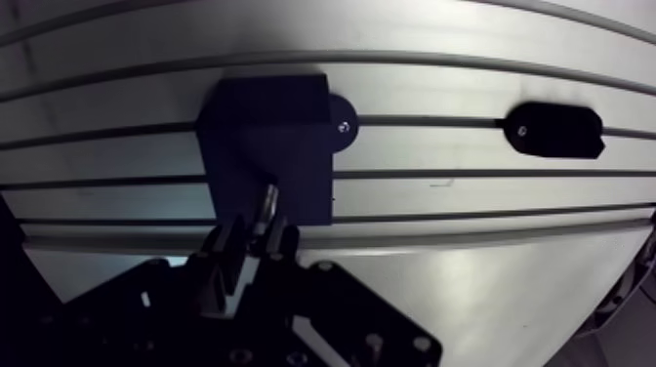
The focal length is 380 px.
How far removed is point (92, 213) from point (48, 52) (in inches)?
6.60

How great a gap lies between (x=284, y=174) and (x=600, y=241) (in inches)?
15.46

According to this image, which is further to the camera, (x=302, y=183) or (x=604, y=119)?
(x=604, y=119)

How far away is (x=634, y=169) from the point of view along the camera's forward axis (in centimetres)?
30.6

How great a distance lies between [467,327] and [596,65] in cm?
36.0

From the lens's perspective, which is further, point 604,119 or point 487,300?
point 487,300

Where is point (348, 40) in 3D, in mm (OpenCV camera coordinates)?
(16, -100, 230)

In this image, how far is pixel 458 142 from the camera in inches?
11.16

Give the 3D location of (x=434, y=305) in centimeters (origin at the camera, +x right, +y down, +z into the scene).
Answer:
(13.1, 13.3, 41.5)

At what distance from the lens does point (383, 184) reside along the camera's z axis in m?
0.310

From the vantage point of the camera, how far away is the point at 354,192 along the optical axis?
1.031 ft

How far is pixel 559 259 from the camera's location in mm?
374

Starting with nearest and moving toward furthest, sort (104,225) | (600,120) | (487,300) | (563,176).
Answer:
(600,120)
(563,176)
(104,225)
(487,300)

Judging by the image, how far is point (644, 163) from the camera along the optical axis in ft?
0.987

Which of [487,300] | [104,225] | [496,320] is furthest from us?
[496,320]

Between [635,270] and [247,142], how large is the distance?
1.860 ft

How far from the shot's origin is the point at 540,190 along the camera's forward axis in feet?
1.048

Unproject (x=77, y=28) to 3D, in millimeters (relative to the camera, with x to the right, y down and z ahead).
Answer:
(-178, -119, 207)

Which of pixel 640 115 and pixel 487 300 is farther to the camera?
pixel 487 300

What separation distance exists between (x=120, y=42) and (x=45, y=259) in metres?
0.289

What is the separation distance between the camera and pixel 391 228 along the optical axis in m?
0.345

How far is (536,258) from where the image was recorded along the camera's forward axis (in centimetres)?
37.0

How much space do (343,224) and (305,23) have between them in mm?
183
